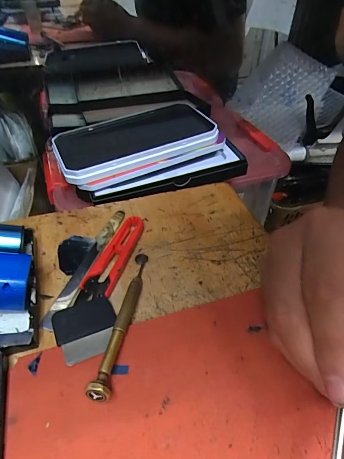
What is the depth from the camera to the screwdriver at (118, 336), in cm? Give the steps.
Opposite edges: (147, 257), (94, 400)
Real size across the view ≈ 10.5 cm
Size in pixels = √((147 - 94)² + (400 - 257)²) = 153 px
Focal length ≈ 320 px
Distance = focal length × real size / size in pixels = 320 × 10.5 / 153 = 22.0 cm
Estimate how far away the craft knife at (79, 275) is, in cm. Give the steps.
Opposite edges: (120, 210), (48, 331)
Real size across the view ≈ 11.4 cm
Size in pixels = √((120 - 48)² + (331 - 210)²) = 141 px
Distance = focal length × real size / size in pixels = 320 × 11.4 / 141 = 25.9 cm
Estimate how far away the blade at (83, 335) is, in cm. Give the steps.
Opposite edges: (55, 340), (116, 315)
Real size across the view ≈ 4.4 cm
Size in pixels = √((116 - 55)² + (340 - 315)²) = 66 px
Distance = focal length × real size / size in pixels = 320 × 4.4 / 66 = 21.3 cm
